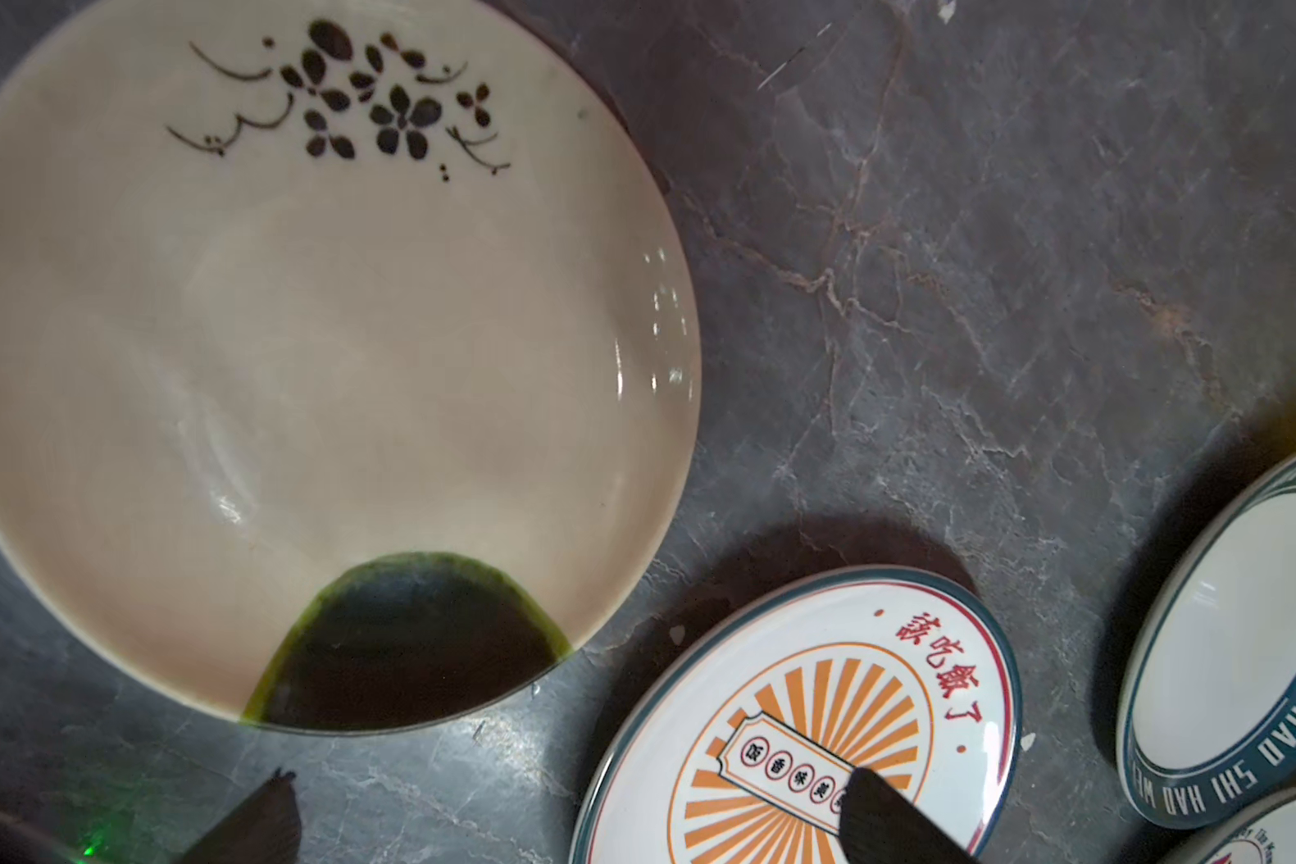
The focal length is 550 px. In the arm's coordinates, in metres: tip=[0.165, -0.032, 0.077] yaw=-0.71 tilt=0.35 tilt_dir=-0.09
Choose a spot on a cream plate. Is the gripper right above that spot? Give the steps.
Cream plate: at (301, 340)
Where the gripper would land: (509, 630)
Gap right in the image ≈ -0.045 m
Gap up in the image ≈ 0.071 m
Image right, in the arm's axes = (cos(yaw), sin(yaw)) = (cos(-0.71), sin(-0.71)) = (0.758, -0.652)
Image up, in the arm's axes = (-sin(yaw), cos(yaw)) = (0.652, 0.758)
Move = gap right · image right + gap up · image up = -0.045 · (0.758, -0.652) + 0.071 · (0.652, 0.758) = (0.012, 0.083) m
New position = tip + move = (0.165, -0.032) + (0.012, 0.083) = (0.177, 0.051) m
Length of the move = √(0.012² + 0.083²) = 0.084 m
Lined up (within 0.02 m)? 0.084 ≥ 0.02, so no
